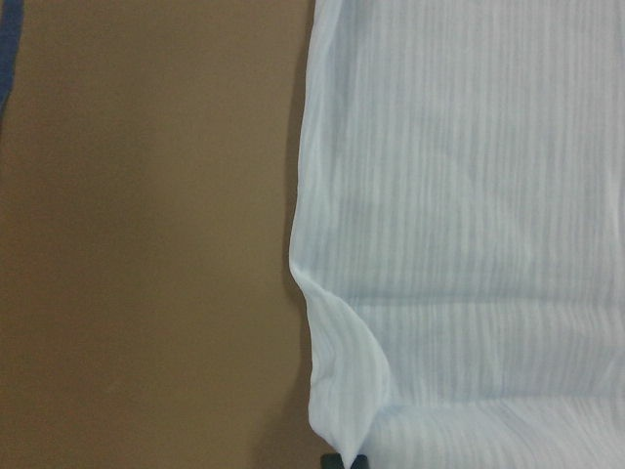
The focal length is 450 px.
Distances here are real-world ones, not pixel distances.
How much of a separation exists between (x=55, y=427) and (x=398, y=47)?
22.4 cm

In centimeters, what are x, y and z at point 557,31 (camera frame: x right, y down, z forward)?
(10.9, -9.2, 20.2)

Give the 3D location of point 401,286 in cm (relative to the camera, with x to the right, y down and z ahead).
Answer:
(3.9, 2.2, 19.7)

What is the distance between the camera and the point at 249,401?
196 mm

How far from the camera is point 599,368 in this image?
197 millimetres

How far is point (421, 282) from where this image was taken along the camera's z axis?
0.198 meters

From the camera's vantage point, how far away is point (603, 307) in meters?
0.198

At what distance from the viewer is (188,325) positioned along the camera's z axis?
19.8 centimetres

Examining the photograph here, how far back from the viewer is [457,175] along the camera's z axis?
0.200m

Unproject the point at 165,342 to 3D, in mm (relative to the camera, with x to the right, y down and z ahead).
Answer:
(-64, 46, 197)

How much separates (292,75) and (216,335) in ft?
0.390

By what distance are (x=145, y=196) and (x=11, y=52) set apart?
0.089 meters

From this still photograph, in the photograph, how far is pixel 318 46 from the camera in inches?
7.84

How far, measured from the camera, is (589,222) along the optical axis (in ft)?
0.653

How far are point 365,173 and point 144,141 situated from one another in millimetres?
99

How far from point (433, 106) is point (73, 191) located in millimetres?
163

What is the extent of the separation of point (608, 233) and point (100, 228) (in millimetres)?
223

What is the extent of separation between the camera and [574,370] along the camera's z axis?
0.197 meters
